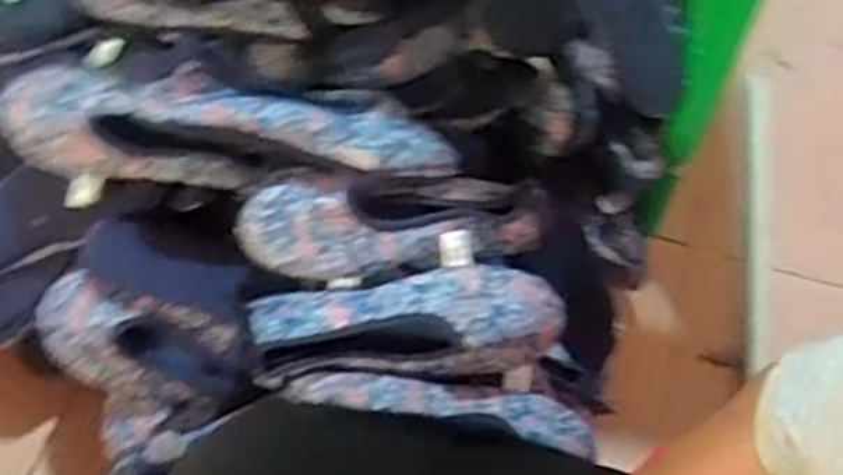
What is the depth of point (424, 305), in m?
0.71
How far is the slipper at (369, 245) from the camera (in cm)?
76.4
